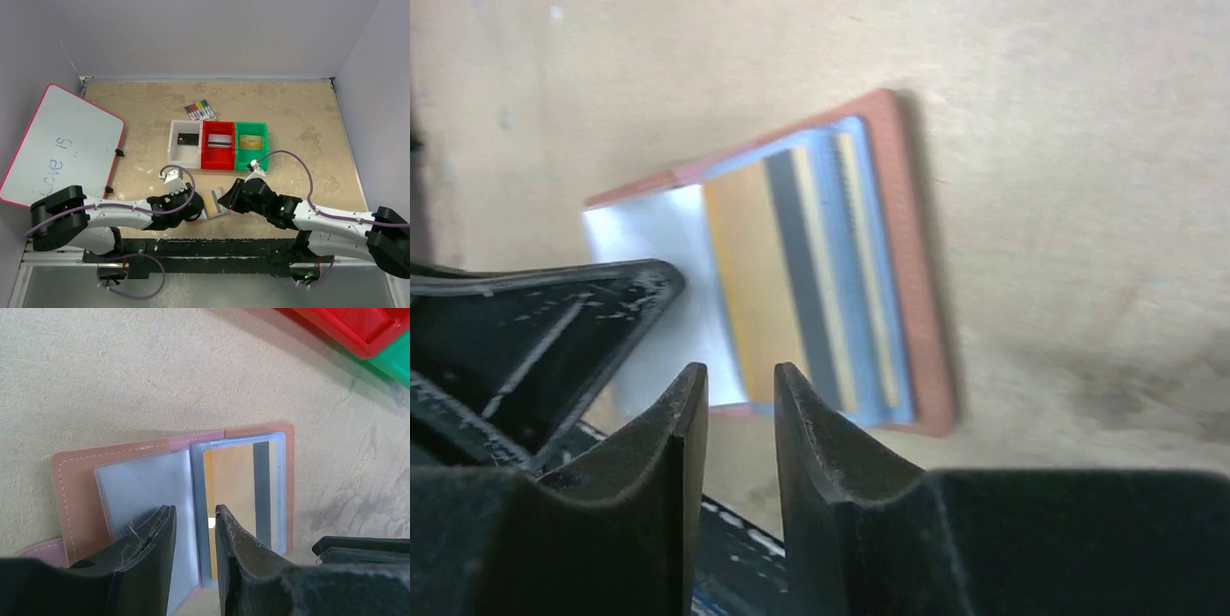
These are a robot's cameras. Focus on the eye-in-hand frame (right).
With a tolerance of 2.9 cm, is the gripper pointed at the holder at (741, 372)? No
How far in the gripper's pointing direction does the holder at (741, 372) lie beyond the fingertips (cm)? About 4.5 cm
